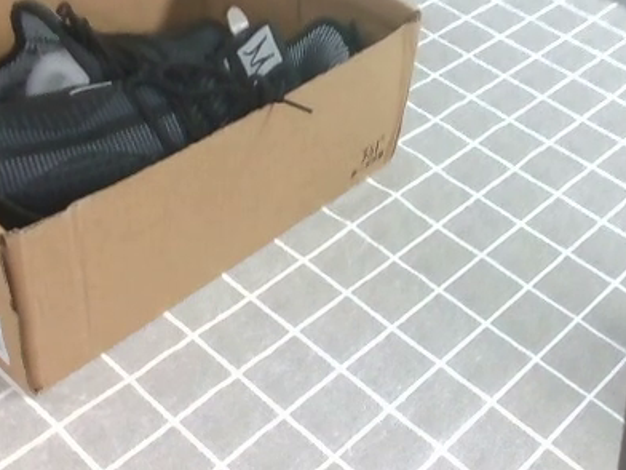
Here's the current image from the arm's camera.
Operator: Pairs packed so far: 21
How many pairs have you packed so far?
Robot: 21 pairs
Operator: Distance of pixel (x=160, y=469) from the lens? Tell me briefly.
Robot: Depth: 51.0 cm.
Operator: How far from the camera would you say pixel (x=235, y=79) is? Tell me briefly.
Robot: Roughly 59.5 cm.
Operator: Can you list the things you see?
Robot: Cardboard box, black shoes, laces, tiled floor
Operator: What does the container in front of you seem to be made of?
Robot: Brown cardboard
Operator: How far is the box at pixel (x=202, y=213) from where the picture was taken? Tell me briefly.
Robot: Roughly 54.8 cm from the viewpoint.
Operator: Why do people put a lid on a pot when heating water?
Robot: A lid keeps heat and steam in, so the water boils sooner.
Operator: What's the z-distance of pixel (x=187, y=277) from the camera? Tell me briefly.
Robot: Approximately 57.7 cm.
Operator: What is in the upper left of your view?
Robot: It is an open cardboard box with dark shoes inside.
